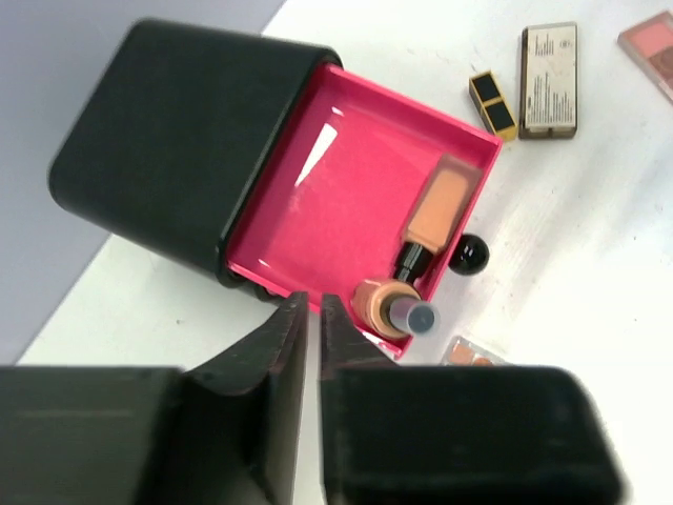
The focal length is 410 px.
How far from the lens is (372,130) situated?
0.332 m

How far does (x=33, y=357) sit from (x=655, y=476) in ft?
2.183

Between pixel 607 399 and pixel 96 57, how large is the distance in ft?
1.874

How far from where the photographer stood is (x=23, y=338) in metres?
0.517

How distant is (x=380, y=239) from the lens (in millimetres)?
317

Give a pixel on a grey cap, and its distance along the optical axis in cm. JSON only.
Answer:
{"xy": [391, 307], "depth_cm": 24.2}

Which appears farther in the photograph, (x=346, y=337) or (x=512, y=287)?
(x=512, y=287)

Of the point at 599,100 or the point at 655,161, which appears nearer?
the point at 655,161

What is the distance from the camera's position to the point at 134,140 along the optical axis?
0.318m

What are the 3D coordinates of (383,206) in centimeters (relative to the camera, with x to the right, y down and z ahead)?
(4.2, -3.9, 32.2)

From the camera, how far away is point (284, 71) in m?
0.295

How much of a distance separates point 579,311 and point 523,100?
0.218m

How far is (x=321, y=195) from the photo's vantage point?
1.068 feet

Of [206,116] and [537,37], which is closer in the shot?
[206,116]

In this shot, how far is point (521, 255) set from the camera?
388 millimetres

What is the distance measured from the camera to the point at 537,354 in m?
0.361

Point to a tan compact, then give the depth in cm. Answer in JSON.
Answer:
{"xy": [550, 79], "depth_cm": 41.5}

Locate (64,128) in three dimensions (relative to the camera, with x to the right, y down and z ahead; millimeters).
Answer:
(-276, -134, 427)

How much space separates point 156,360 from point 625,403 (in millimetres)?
461
